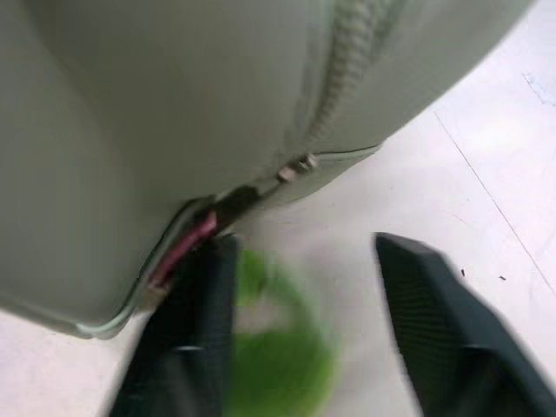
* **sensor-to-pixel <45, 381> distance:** 11 centimetres
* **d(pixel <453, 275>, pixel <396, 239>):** 2 centimetres
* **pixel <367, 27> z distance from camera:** 6 centimetres
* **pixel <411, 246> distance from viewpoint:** 9 centimetres
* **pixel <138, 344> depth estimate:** 6 centimetres
